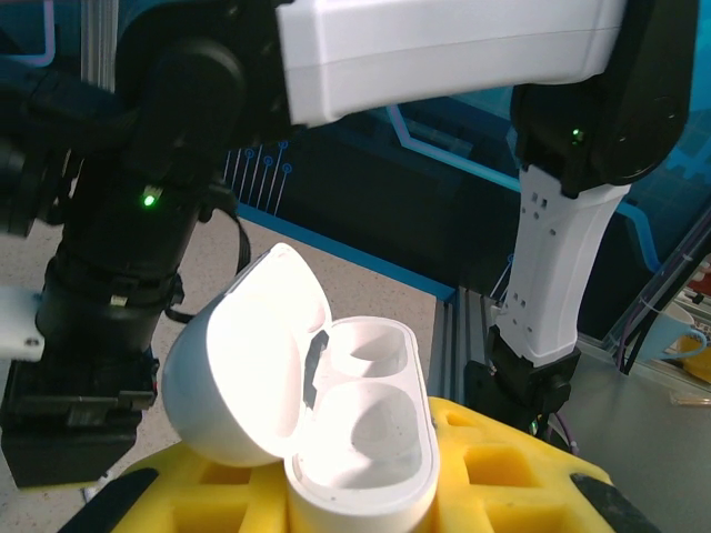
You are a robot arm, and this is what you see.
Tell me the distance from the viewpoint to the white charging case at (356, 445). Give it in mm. 69 mm
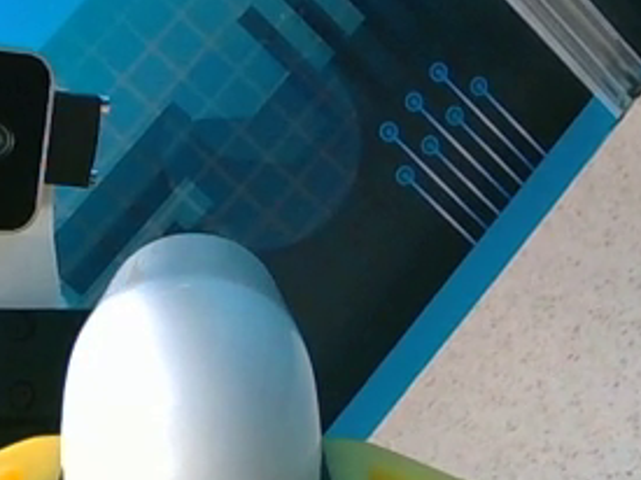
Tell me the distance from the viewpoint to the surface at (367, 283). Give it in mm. 853 mm
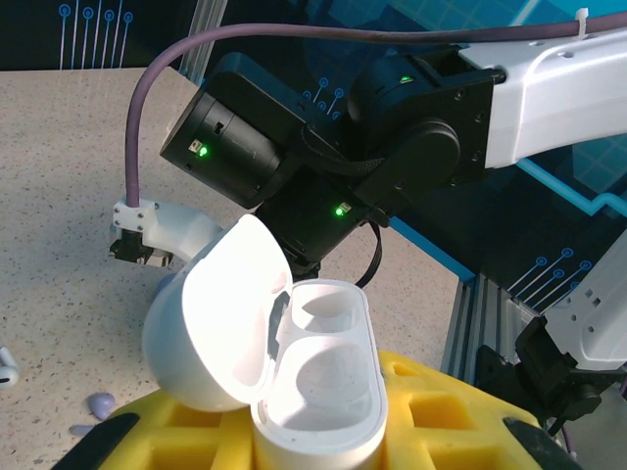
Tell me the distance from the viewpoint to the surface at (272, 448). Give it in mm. 54 mm
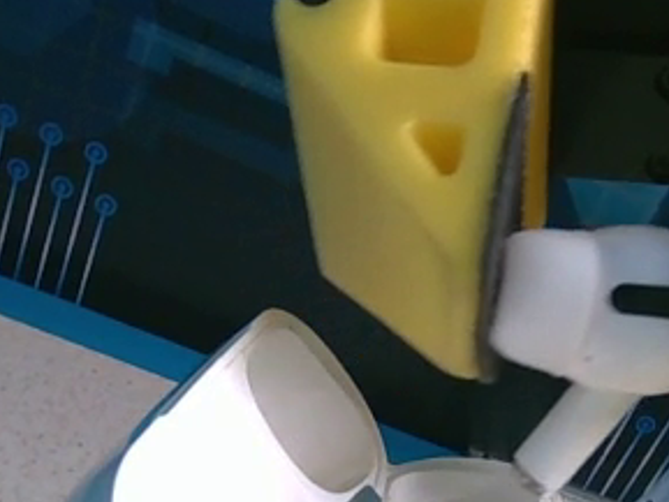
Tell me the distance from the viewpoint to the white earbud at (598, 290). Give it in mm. 74 mm
